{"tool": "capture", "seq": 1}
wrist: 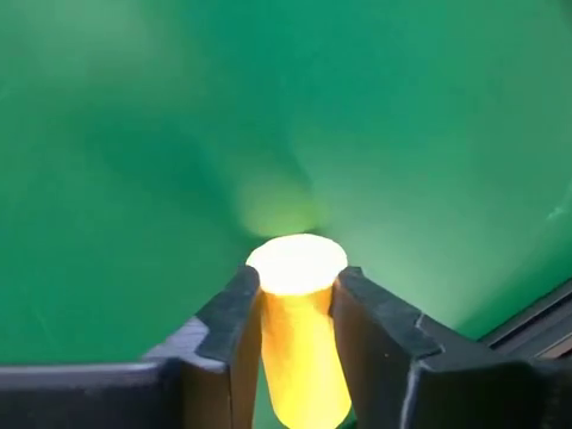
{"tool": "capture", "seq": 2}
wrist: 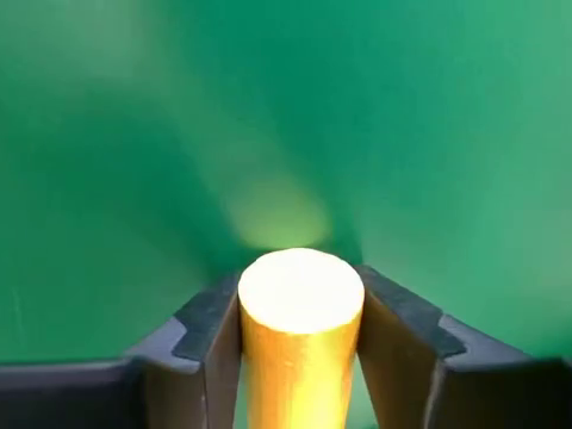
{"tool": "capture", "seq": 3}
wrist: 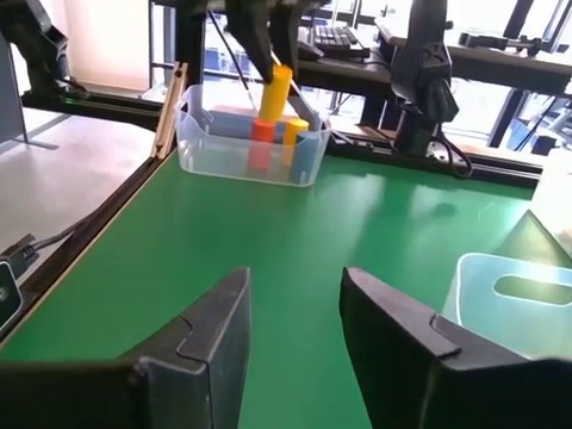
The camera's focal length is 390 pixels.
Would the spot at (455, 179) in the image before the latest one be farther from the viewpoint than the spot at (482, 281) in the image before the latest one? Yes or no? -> no
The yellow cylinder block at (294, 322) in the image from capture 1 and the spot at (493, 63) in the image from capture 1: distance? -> Roughly 9 cm in a straight line.
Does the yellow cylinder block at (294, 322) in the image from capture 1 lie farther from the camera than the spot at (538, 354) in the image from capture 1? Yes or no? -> no
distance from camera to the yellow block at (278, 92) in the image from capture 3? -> About 44 cm.
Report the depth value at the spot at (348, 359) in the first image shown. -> Looks like 9 cm.
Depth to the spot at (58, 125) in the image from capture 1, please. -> Looks like 10 cm.
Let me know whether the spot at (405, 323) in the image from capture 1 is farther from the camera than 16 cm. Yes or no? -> no
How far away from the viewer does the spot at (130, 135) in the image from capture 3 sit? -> About 265 cm.
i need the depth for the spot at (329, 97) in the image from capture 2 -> 9 cm from the camera.
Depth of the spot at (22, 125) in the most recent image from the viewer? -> Depth: 233 cm.
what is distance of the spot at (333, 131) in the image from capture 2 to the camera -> The depth is 9 cm.
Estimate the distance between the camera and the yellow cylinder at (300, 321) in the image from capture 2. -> Roughly 8 cm.
